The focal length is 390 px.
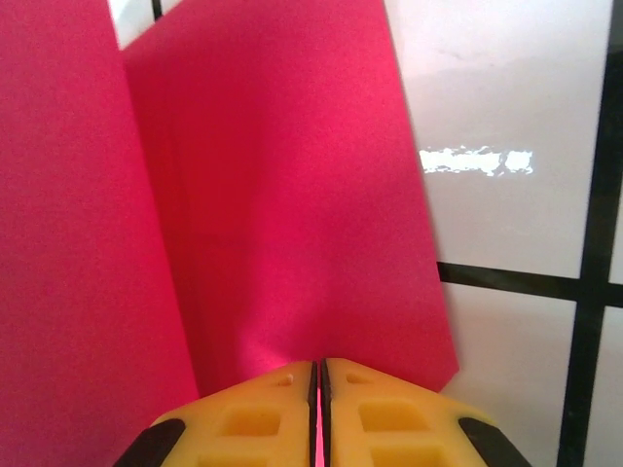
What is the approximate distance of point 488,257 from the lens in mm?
70

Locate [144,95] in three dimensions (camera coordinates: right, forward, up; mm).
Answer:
(-49, 113, 42)

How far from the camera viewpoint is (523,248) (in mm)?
67

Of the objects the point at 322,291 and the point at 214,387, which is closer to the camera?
the point at 322,291

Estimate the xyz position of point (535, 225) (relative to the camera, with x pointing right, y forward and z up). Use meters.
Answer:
(0.038, 0.065, 0.002)

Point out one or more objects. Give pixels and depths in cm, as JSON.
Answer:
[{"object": "thin magenta-pink paper sheet", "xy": [282, 195], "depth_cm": 9.2}]

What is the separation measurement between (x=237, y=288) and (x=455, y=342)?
6.0 centimetres

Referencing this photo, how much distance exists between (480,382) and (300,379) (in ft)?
0.119

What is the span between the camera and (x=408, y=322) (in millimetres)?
81

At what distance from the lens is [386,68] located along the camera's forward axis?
0.072 metres

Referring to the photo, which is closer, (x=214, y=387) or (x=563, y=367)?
(x=563, y=367)

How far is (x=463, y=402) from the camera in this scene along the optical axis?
0.261ft

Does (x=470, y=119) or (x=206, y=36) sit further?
(x=206, y=36)

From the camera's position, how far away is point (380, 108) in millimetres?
74

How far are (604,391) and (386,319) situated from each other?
0.039 meters

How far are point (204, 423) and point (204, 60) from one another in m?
0.083

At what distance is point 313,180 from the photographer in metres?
0.086

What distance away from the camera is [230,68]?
3.64 inches
